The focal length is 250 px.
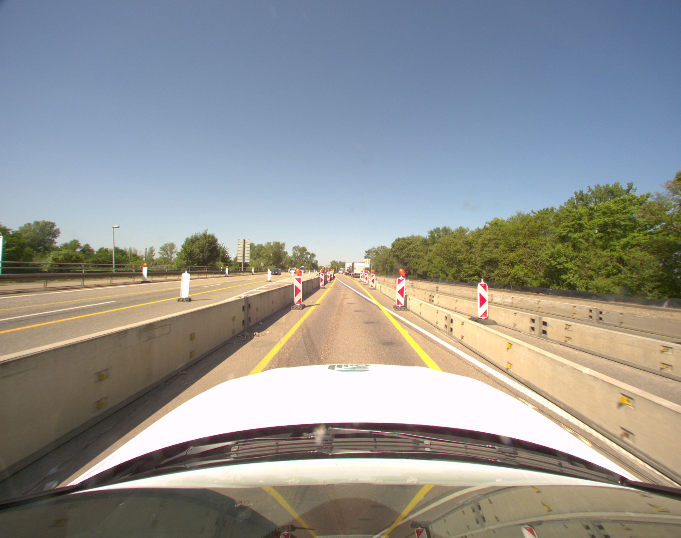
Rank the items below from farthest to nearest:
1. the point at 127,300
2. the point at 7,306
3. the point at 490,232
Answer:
the point at 490,232 > the point at 127,300 > the point at 7,306

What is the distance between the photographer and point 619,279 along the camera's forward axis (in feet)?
55.7

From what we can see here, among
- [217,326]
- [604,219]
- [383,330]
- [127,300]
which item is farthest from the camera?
[604,219]

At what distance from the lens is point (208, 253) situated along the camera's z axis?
40587mm

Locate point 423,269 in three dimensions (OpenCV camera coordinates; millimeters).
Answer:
(14606, 306, 47411)

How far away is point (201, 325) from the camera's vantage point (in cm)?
432

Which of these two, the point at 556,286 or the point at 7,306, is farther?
the point at 556,286

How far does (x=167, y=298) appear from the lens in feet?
39.7

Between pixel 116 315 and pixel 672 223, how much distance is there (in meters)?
27.1

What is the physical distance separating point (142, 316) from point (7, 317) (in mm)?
3120

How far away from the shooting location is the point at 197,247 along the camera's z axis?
3872cm

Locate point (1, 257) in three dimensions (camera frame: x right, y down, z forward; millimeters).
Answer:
(-19163, -563, 14194)

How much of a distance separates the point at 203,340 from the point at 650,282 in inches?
915

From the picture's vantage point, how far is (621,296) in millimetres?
16223

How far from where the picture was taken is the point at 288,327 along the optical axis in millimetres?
6730

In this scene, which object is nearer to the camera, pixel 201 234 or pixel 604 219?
pixel 604 219

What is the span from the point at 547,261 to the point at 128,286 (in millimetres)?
31435

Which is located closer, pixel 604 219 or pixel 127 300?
pixel 127 300

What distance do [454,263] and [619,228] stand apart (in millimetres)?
18701

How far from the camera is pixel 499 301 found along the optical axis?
1344 centimetres

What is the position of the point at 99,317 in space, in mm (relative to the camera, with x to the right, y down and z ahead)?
(-7161, 1426, 7411)

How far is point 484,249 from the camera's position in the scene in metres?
30.8

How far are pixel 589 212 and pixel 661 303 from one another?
11.2 m
